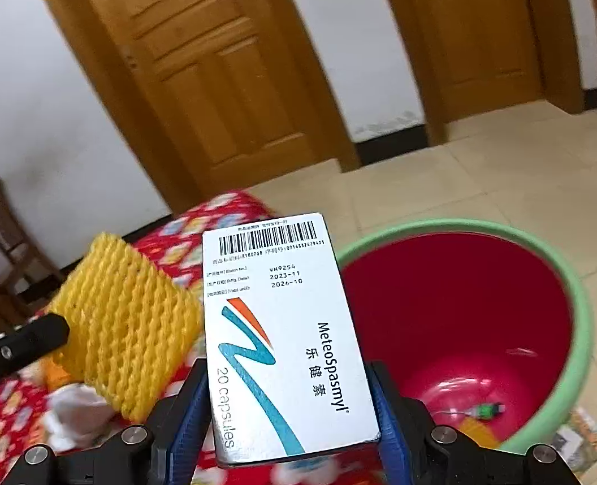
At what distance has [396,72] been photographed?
134.2 centimetres

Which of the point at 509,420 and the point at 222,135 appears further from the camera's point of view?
the point at 222,135

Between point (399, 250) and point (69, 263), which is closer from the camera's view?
point (399, 250)

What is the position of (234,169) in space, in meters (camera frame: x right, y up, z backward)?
(-0.344, 0.396, -1.840)

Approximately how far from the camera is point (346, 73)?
1.352 m

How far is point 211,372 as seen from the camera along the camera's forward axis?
0.097 meters

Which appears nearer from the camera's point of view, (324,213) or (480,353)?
(480,353)

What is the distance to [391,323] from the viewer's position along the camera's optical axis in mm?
370

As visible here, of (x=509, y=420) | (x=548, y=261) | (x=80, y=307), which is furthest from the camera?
(x=509, y=420)

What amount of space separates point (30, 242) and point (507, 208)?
98.15 inches

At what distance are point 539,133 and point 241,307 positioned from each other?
69.70 inches

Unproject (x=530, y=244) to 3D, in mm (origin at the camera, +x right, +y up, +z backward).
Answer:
(187, 3, -237)

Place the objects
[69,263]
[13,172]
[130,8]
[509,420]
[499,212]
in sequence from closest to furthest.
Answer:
[509,420] < [499,212] < [130,8] < [13,172] < [69,263]

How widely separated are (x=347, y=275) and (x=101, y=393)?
24.2 centimetres

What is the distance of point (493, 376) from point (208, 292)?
407mm

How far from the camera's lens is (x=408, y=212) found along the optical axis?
1226 mm

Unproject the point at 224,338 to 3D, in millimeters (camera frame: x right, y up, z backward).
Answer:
(-23, -30, -104)

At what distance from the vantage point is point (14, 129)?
138.4cm

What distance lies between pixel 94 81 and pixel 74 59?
0.166 metres

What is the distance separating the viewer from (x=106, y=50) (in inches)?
52.47

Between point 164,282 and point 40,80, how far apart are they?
1.840 metres

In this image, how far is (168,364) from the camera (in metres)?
0.167

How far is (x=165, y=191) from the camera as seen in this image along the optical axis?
1.689 metres
